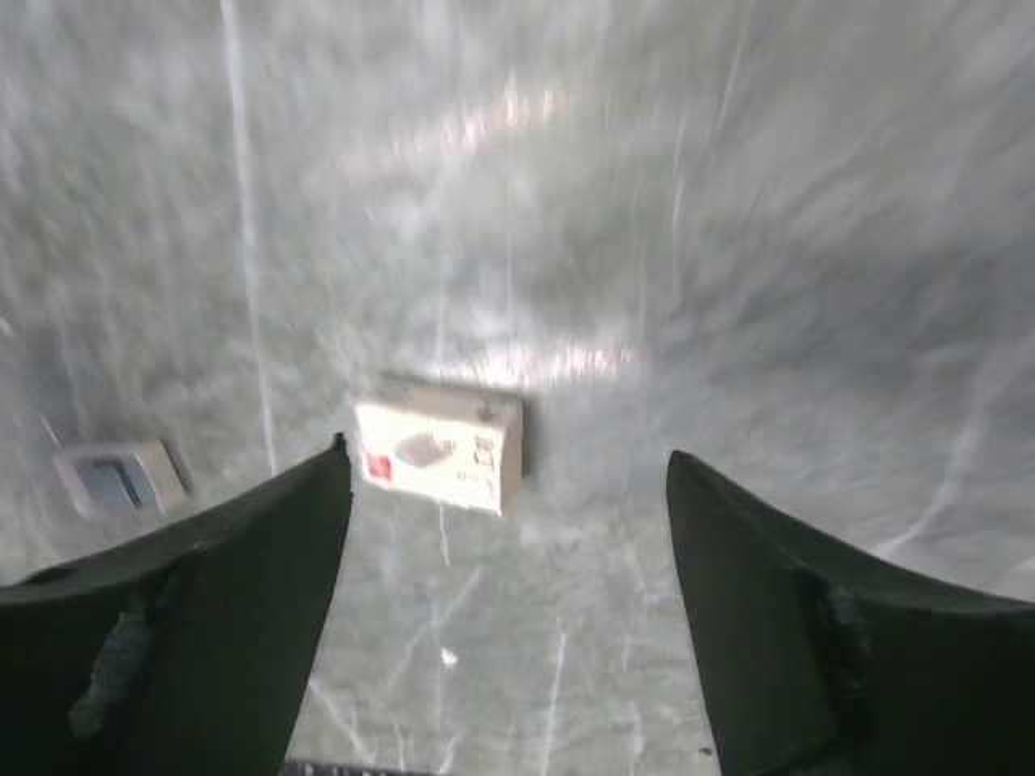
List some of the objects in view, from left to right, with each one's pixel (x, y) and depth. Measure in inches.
1. small grey box: [99, 480], 11.4 in
2. small white box: [461, 447], 8.0 in

